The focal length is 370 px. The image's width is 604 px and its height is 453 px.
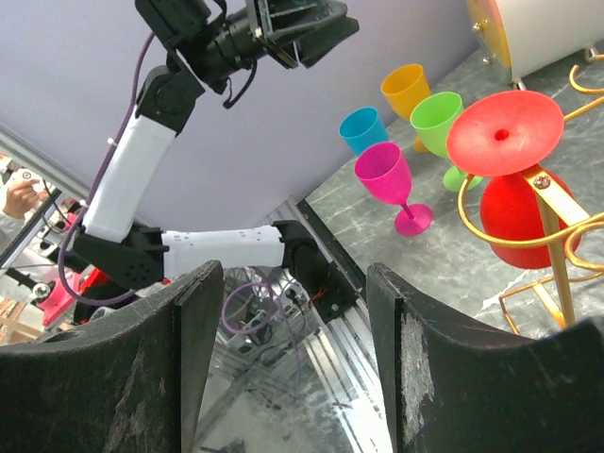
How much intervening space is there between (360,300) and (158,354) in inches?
23.81

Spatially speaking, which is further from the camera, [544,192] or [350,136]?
[350,136]

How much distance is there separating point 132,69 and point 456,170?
2.112 ft

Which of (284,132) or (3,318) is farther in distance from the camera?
(3,318)

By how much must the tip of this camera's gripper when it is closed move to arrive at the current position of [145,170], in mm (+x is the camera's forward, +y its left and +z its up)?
(347, 216, 89)

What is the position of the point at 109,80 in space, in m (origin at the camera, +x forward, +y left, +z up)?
(0.684, 0.371, 0.267)

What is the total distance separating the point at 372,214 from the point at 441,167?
0.167 metres

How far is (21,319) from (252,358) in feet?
8.868

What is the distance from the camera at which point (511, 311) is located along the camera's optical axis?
0.515 m

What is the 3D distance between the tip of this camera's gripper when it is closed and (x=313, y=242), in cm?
51.9

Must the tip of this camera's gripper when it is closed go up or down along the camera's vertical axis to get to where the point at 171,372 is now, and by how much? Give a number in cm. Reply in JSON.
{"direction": "down", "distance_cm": 2.2}

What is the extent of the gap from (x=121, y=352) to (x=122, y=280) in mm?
510

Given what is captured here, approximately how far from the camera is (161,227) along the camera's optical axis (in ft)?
2.896

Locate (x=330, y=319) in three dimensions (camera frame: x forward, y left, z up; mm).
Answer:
(670, -39, -173)

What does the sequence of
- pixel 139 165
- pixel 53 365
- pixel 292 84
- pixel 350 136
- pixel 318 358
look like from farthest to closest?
pixel 292 84 > pixel 350 136 > pixel 318 358 > pixel 139 165 > pixel 53 365

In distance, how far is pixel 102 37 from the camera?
2.122ft

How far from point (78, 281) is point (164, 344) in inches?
59.62

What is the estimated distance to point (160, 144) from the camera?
49.3 cm

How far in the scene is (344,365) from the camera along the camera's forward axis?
0.605 metres

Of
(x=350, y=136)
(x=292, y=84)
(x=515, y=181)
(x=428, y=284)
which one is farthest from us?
(x=292, y=84)

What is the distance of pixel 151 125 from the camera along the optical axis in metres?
0.476

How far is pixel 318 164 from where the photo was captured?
3.126 feet

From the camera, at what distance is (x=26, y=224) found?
2.818 feet

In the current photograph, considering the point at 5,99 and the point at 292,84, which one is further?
the point at 292,84

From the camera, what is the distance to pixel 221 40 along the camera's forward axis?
0.437 metres

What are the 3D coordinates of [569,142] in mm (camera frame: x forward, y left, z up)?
(616, -437, 136)

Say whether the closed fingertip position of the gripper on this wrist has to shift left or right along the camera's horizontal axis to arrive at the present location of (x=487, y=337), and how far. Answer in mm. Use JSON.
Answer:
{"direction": "right", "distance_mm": 38}
